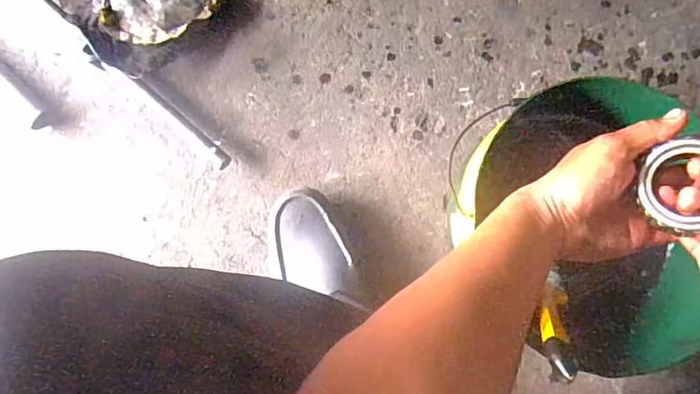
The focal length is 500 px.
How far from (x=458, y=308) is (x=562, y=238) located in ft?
0.50

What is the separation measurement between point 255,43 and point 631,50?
0.52m

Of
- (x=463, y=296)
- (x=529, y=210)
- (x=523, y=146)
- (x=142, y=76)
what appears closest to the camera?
(x=463, y=296)

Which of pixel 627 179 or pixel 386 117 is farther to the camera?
pixel 386 117

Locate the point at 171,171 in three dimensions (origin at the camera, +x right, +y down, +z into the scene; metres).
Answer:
(-0.245, -0.036, 0.689)

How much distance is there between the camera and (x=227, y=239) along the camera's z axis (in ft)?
2.24

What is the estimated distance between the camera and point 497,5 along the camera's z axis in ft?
2.27

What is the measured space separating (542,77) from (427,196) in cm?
22.6

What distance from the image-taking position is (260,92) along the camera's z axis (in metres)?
0.69

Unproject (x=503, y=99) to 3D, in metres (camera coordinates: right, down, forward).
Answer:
(0.209, -0.133, 0.681)

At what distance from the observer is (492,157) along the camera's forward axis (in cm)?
51.3

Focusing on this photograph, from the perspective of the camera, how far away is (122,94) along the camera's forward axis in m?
0.70

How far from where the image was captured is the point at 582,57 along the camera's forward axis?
682 millimetres

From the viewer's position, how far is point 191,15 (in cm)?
66.2

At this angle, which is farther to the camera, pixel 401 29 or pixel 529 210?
pixel 401 29

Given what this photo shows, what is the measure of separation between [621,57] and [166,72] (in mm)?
621

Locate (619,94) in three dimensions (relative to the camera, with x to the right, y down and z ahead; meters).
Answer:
(0.284, -0.108, 0.530)

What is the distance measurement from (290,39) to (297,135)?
0.453 feet

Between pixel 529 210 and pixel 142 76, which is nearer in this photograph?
pixel 529 210

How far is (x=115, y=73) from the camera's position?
690mm

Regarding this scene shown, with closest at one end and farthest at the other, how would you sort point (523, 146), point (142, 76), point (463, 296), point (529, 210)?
point (463, 296), point (529, 210), point (523, 146), point (142, 76)

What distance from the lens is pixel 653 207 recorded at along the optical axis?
40.5 centimetres

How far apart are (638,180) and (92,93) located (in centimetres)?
67.9
